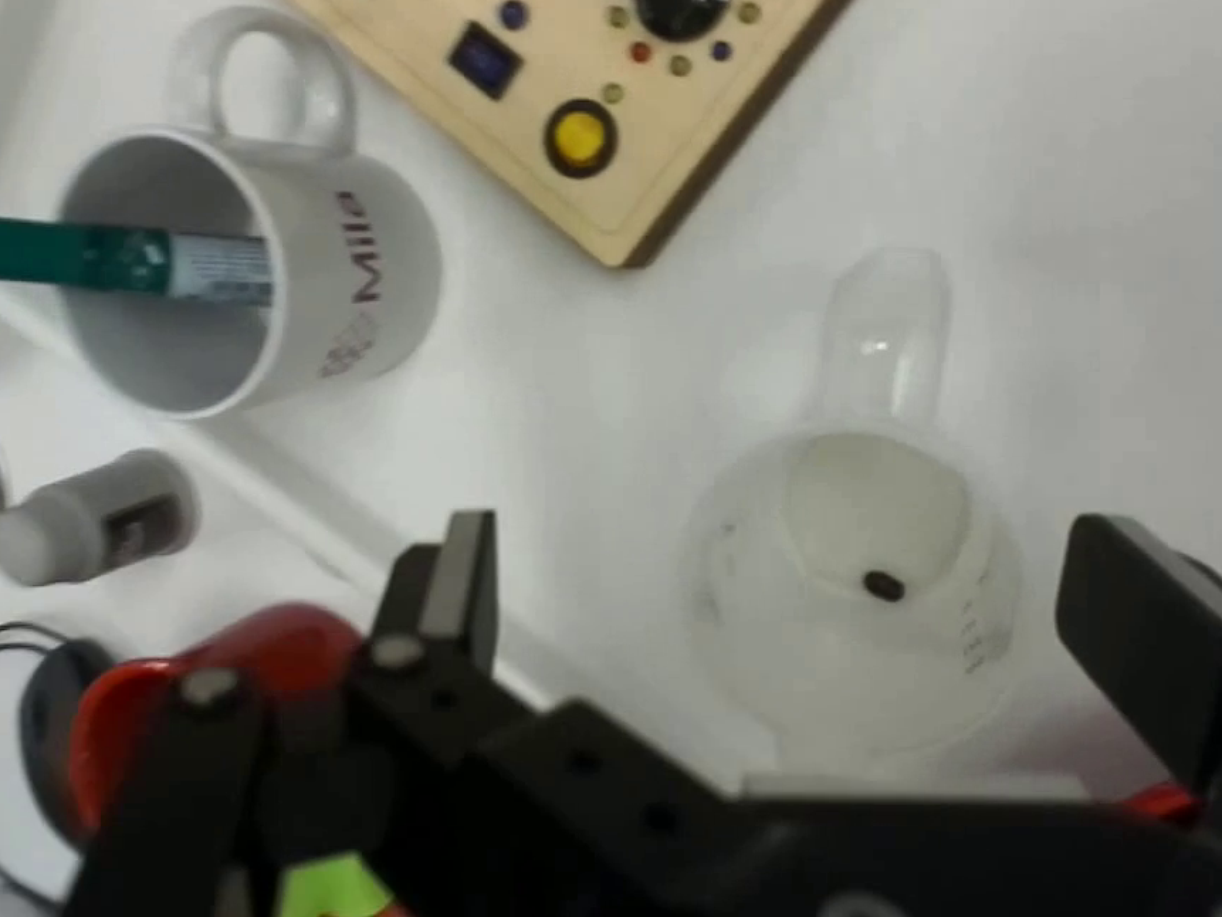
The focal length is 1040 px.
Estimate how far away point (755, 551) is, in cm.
34.1
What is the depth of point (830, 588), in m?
0.335
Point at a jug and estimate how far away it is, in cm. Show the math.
Location: (862, 642)
Endpoints: (685, 565), (977, 487)
Size in the image = √((977 − 685)² + (565 − 487)²) = 302 px
Physical size ≈ 9.5 cm
Distance = focal length × physical size / size in the image = 1040 × 9.5 / 302 = 32.7 cm
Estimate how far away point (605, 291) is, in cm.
34.7
